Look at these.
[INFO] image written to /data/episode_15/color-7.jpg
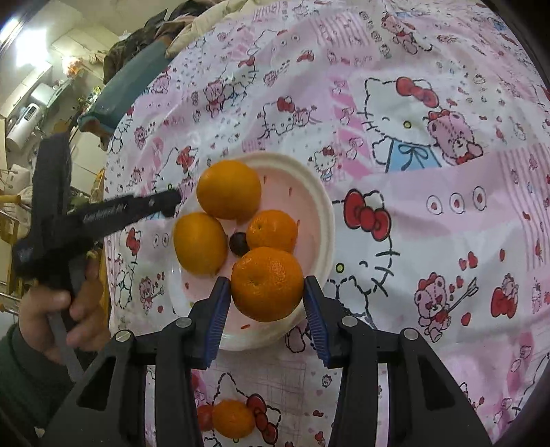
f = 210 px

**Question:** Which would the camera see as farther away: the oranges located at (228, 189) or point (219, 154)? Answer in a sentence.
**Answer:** Of the oranges located at (228, 189) and point (219, 154), the camera is farther from point (219, 154).

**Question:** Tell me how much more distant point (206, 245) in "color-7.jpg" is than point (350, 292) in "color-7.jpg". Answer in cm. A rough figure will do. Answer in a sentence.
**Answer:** The range offset of point (206, 245) in "color-7.jpg" beyond point (350, 292) in "color-7.jpg" is 5 cm.

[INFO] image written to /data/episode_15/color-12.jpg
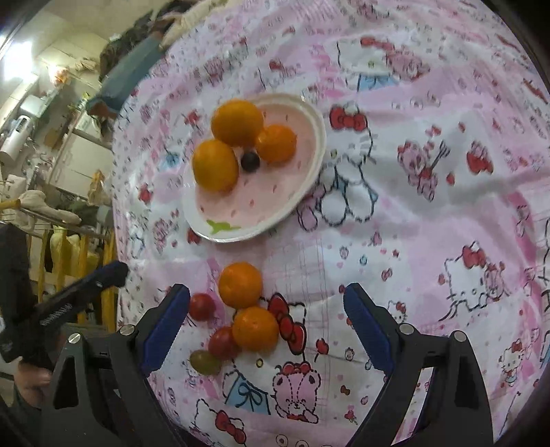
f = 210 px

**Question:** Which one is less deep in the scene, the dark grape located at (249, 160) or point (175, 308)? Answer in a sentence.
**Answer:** In the comparison between the dark grape located at (249, 160) and point (175, 308), the closer to the camera is point (175, 308).

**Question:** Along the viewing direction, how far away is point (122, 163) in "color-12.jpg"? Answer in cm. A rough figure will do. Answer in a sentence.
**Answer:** The z-distance from the camera to point (122, 163) in "color-12.jpg" is 41 cm.

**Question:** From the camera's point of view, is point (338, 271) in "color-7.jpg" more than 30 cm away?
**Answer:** No

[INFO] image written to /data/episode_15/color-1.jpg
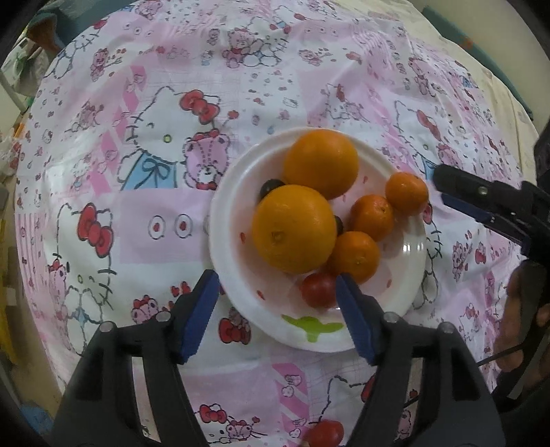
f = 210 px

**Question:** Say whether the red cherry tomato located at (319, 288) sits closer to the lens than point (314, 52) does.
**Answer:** Yes

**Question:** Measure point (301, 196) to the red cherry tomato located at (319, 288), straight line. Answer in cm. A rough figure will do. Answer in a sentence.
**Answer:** Taking depth into account, point (301, 196) and the red cherry tomato located at (319, 288) are 7 cm apart.

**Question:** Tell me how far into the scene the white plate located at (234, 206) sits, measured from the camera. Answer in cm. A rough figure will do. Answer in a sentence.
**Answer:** The white plate located at (234, 206) sits 17 cm from the camera.

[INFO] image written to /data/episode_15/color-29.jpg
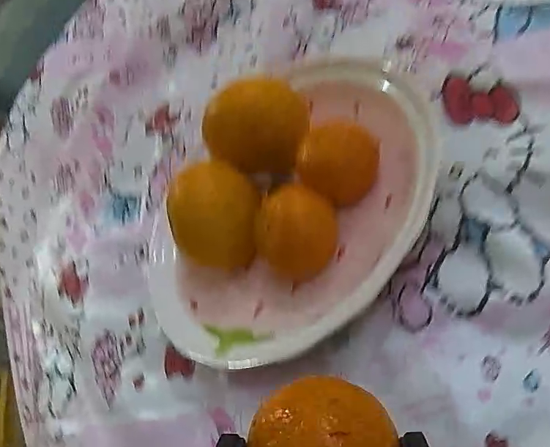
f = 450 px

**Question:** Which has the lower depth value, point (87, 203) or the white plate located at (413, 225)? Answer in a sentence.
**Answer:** For point (87, 203) versus the white plate located at (413, 225), closer to the camera is the white plate located at (413, 225).

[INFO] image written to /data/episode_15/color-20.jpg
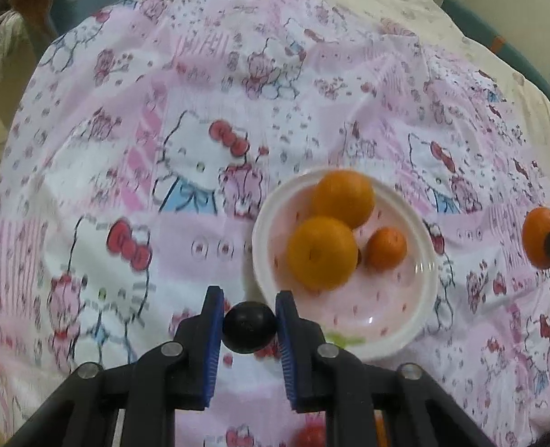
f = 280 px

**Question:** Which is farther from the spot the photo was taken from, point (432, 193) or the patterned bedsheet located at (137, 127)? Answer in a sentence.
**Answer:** Of point (432, 193) and the patterned bedsheet located at (137, 127), the one farther from the camera is point (432, 193).

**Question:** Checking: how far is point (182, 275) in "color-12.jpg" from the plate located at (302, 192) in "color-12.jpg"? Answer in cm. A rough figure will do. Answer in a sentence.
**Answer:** A straight line from point (182, 275) in "color-12.jpg" to the plate located at (302, 192) in "color-12.jpg" would be 18 cm long.

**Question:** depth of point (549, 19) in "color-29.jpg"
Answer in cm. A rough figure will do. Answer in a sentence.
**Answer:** The distance from the camera to point (549, 19) in "color-29.jpg" is 20 cm.

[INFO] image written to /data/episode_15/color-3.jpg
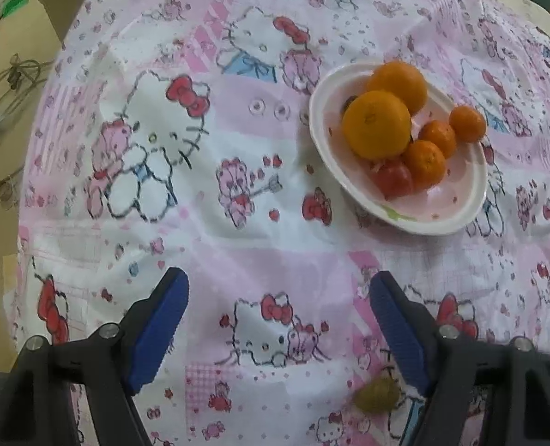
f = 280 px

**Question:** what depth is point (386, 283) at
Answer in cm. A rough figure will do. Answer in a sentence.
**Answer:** Point (386, 283) is at a depth of 10 cm.

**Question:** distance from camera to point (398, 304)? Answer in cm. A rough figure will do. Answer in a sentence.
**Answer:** From where the picture was taken, point (398, 304) is about 9 cm away.

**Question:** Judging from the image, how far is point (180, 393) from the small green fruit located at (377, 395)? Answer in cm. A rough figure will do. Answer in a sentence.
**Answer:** The real-world distance between point (180, 393) and the small green fruit located at (377, 395) is approximately 13 cm.

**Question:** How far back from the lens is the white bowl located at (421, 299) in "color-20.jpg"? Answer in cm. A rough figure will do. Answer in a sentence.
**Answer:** The estimated depth of the white bowl located at (421, 299) in "color-20.jpg" from the camera is 25 cm.

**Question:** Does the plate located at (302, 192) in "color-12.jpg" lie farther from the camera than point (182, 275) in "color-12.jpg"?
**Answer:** No

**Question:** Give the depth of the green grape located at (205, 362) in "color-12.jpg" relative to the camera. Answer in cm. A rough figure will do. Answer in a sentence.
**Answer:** The camera is separated from the green grape located at (205, 362) in "color-12.jpg" by 18 cm.

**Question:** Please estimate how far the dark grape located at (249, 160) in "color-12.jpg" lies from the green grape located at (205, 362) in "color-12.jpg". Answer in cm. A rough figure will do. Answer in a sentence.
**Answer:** The segment joining the dark grape located at (249, 160) in "color-12.jpg" and the green grape located at (205, 362) in "color-12.jpg" has a length of 23 cm.

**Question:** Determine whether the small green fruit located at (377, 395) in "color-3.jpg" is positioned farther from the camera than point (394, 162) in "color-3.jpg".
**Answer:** No

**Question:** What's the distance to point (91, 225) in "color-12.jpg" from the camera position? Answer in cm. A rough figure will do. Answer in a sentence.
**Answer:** Point (91, 225) in "color-12.jpg" appears at a camera distance of 169 cm.

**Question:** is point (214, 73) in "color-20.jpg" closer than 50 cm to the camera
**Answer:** Yes

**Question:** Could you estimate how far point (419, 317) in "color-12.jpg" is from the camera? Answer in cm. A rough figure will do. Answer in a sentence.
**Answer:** Measured from the camera, point (419, 317) in "color-12.jpg" is 11 cm away.

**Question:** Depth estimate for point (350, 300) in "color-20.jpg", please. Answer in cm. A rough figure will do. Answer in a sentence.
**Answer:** The distance between the lens and point (350, 300) in "color-20.jpg" is 26 cm.

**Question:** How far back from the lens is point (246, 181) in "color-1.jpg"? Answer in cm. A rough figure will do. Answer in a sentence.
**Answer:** The distance between the camera and point (246, 181) in "color-1.jpg" comes out to 17 cm.

